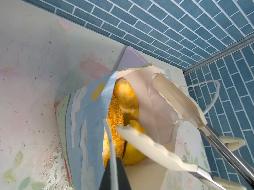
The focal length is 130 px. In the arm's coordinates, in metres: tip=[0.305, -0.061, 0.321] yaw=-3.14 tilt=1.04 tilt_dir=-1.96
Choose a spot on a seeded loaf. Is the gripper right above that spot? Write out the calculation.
Seeded loaf: at (114, 120)
Spot straight below the gripper: (44, 159)
Gap right in the picture ≈ 0.070 m
Gap up in the picture ≈ 0.058 m
Picture right, in the arm's axes = (cos(yaw), sin(yaw)) = (cos(-3.14), sin(-3.14)) = (-1.000, -0.002)
Picture up, in the arm's axes = (-sin(yaw), cos(yaw)) = (0.002, -1.000)
Move = gap right · picture right + gap up · picture up = 0.070 · (-1.000, -0.002) + 0.058 · (0.002, -1.000) = (-0.070, -0.058) m
Goal = tip + move = (0.305, -0.061) + (-0.070, -0.058) = (0.235, -0.119) m
Distance to move = √((-0.070)² + (-0.058)²) = 0.091 m
Lined up (within 0.02 m)? 0.091 ≥ 0.02, so no
